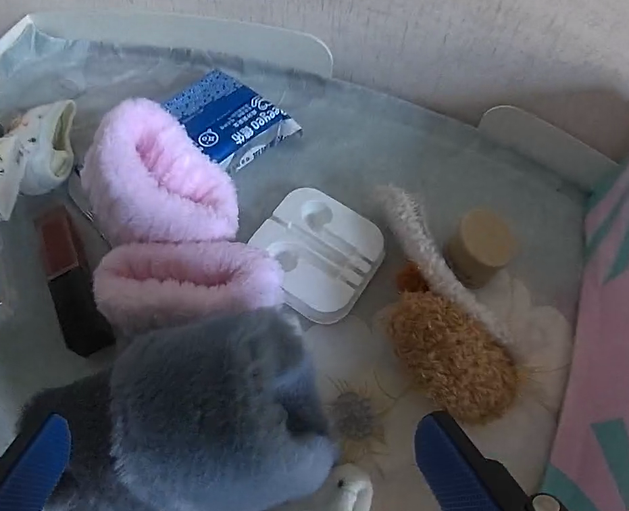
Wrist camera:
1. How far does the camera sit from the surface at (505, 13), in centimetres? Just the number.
19.6
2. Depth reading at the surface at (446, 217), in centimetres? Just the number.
22.0
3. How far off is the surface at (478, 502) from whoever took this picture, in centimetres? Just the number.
7.3
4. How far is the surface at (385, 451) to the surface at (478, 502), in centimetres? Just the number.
9.9
